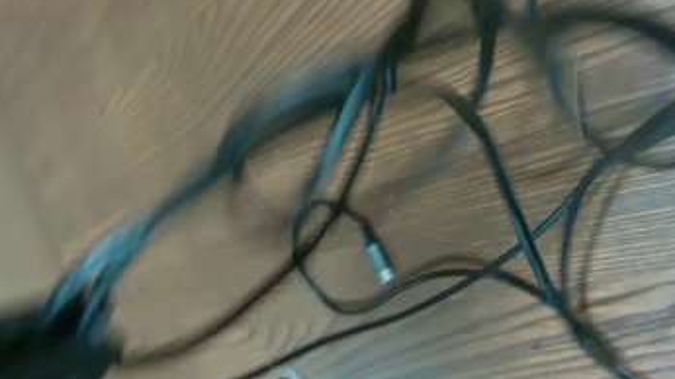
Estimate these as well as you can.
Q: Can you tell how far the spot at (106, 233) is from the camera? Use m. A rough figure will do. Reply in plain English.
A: In camera coordinates, the spot at (106, 233) has a depth of 0.83 m.
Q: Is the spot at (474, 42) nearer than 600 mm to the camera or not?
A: yes
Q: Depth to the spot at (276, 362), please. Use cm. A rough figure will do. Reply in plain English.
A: In this image, the depth of the spot at (276, 362) is roughly 62 cm.
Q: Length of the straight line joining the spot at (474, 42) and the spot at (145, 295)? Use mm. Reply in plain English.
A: The spot at (474, 42) and the spot at (145, 295) sit about 572 mm from each other.
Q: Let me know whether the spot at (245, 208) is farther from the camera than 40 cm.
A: yes
